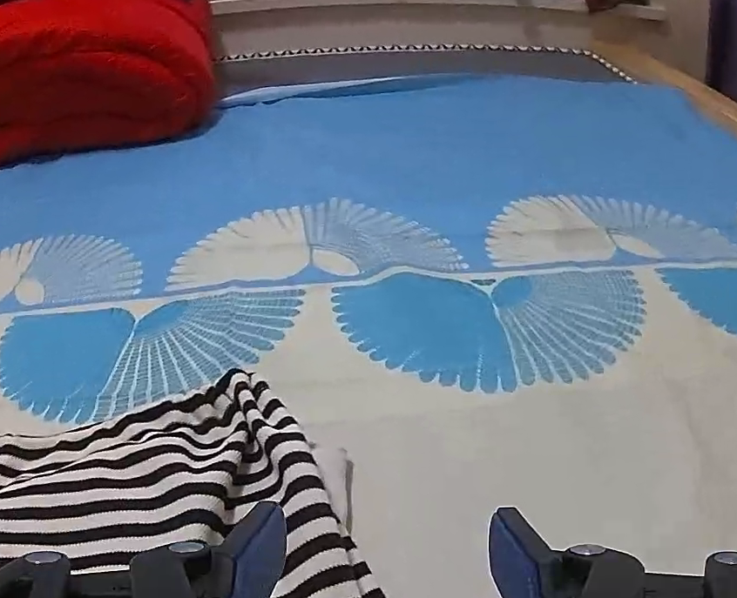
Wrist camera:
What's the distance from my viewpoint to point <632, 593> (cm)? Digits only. 7.6
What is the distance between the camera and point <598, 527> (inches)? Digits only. 12.7
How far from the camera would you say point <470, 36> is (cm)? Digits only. 133.7
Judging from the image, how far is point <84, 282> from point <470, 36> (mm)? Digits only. 1057
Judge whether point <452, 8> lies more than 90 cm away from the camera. Yes.
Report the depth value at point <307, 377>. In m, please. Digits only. 0.449
